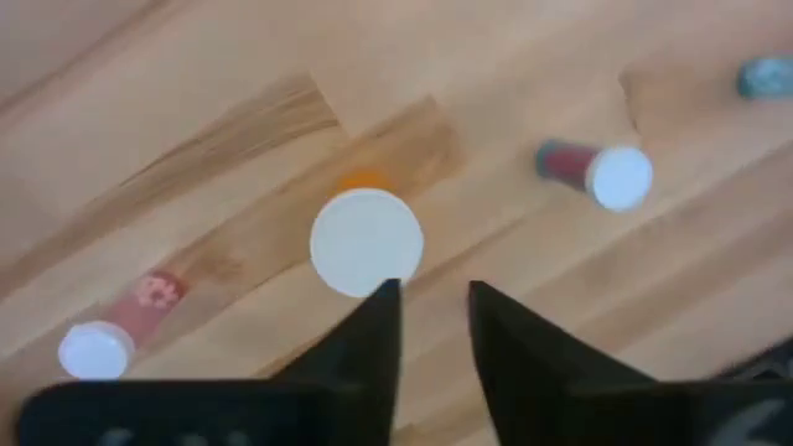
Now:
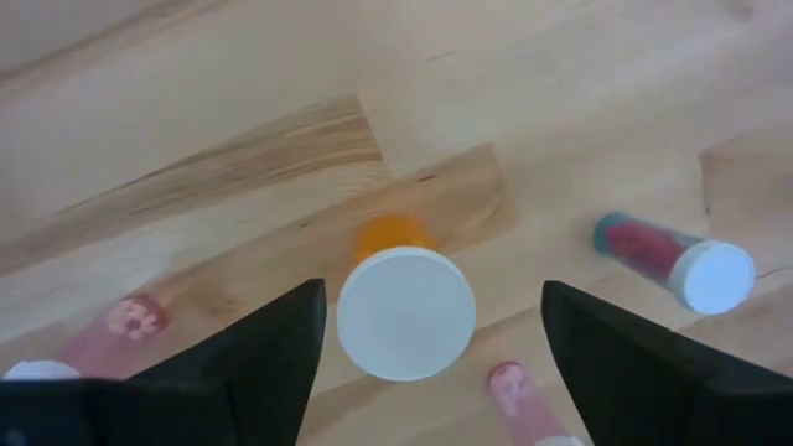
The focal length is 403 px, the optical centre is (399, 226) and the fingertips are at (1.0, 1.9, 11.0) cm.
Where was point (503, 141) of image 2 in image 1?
[443, 91]
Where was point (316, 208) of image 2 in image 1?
[290, 175]
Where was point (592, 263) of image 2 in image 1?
[537, 187]
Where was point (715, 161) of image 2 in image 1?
[635, 81]
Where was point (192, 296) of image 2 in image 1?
[202, 265]
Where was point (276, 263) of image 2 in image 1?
[266, 227]
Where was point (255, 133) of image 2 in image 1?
[227, 118]
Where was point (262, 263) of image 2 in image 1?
[254, 229]
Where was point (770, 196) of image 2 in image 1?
[687, 104]
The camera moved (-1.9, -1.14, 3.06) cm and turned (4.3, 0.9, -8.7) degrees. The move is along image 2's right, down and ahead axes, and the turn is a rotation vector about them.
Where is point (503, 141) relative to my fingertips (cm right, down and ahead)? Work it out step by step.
In image 1: (443, 91)
Lens distortion: small
Corrected for the turn = (443, 91) rotated by (-4.3, -0.9, 8.7) degrees = (453, 131)
Shift in x = 453 − 503 = -50 px
Pixels from centre = 453 − 399 = 54 px
Depth = (focal length × move right − pixels from centre × move ahead) ÷ shift = (403 × (-1.9) − 54 × 3.06) ÷ (-50) = (-765.7 − 165.24) ÷ (-50) = -930.94 ÷ (-50) = 18.6 cm
Right of the camera = (x − centre x) × depth ÷ focal length = (503 − 399) × 18.6 ÷ 403 = 4.8 cm
Down from the camera = (y − centre y) × depth ÷ focal length = (141 − 226) × 18.6 ÷ 403 = -3.9 cm
From the fingertips = (right, down, depth) − fingertips = (4.8, -3.9, 18.6) − (1.0, 1.9, 11.0) = (3.8, -5.8, 7.6) cm
Between the fingers? no
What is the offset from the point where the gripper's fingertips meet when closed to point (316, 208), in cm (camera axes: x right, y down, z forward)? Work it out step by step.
In image 1: (290, 175)
Lens distortion: small
Corrected for the turn = (290, 175) rotated by (-4.3, -0.9, 8.7) degrees = (291, 189)
Shift in x = 291 − 316 = -25 px
Pixels from centre = 291 − 399 = -108 px
Depth = (focal length × move right − pixels from centre × move ahead) ÷ shift = (403 × (-1.9) − (-108) × 3.06) ÷ (-25) = (-765.7 − (-330.48)) ÷ (-25) = -435.22 ÷ (-25) = 17.4 cm
Right of the camera = (x − centre x) × depth ÷ focal length = (316 − 399) × 17.4 ÷ 403 = -3.6 cm
Down from the camera = (y − centre y) × depth ÷ focal length = (208 − 226) × 17.4 ÷ 403 = -0.8 cm
From the fingertips = (right, down, depth) − fingertips = (-3.6, -0.8, 17.4) − (1.0, 1.9, 11.0) = (-4.6, -2.7, 6.4) cm
Between the fingers? no
